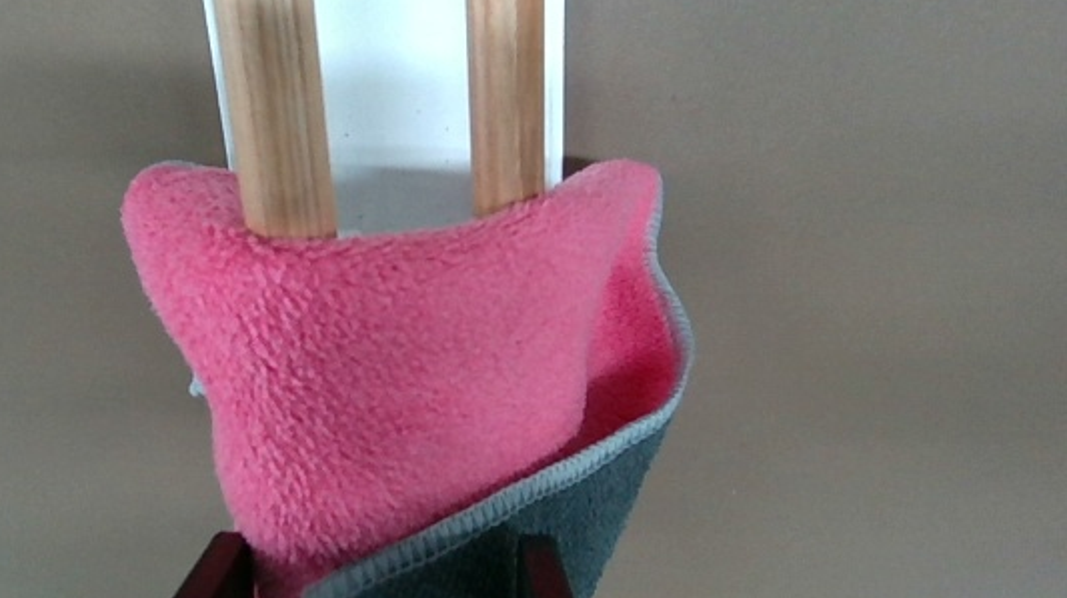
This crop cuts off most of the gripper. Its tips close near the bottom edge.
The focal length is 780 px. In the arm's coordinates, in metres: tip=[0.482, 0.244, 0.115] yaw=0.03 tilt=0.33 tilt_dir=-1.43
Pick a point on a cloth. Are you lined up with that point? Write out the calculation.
Cloth: pixel (429, 395)
Spot straight below the gripper: (383, 571)
Offset right in the image ≈ 0.011 m
Offset up in the image ≈ 0.052 m
Image right, in the arm's axes = (cos(yaw), sin(yaw)) = (cos(0.03), sin(0.03)) = (1.000, 0.030)
Image up, in the arm's axes = (-sin(yaw), cos(yaw)) = (-0.030, 1.000)
Move = offset right · image right + offset up · image up = 0.011 · (1.000, 0.030) + 0.052 · (-0.030, 1.000) = (0.009, 0.052) m
New position = tip + move = (0.482, 0.244) + (0.009, 0.052) = (0.491, 0.296) m
Length of the move = √(0.009² + 0.052²) = 0.053 m
Lined up (within 0.02 m)? 0.053 ≥ 0.02, so no
